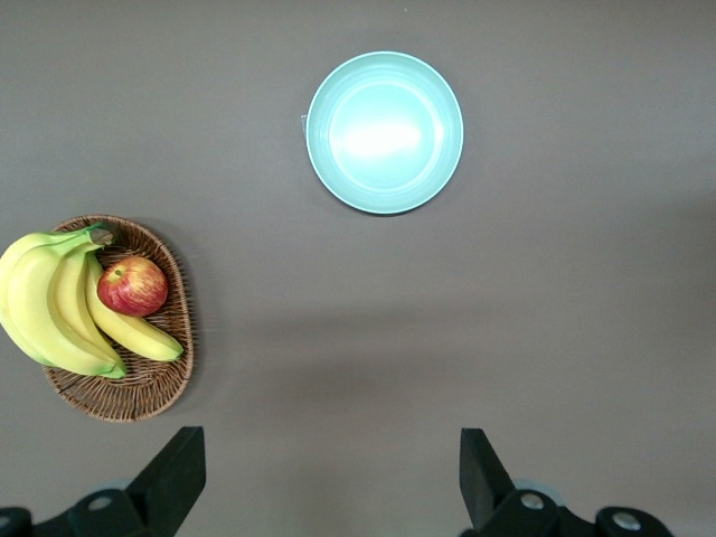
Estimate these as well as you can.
How far back from the lens is the surface at (x=530, y=321)? Measure in mm. Digits only.
598
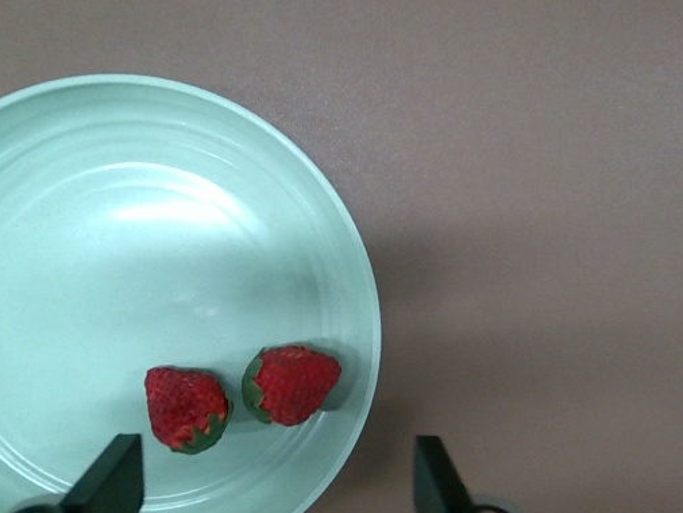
How far back from the lens is the surface at (x=585, y=243)? Measure in mm. Digits only.
237
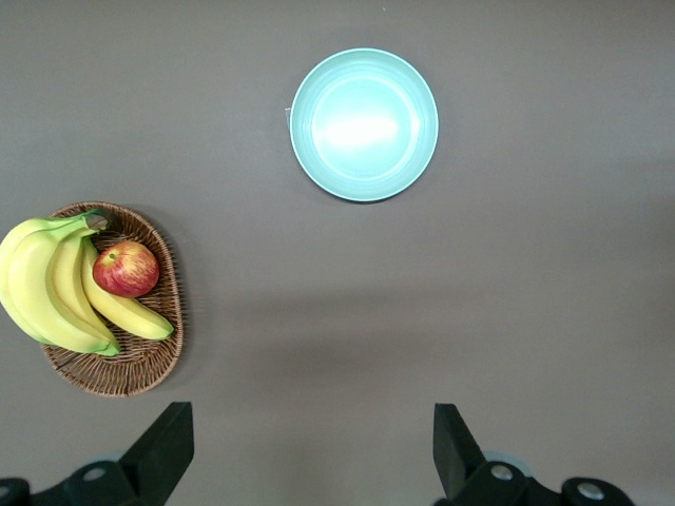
How far back from the lens is the surface at (x=42, y=219)? Measure in mm. Digits only.
485
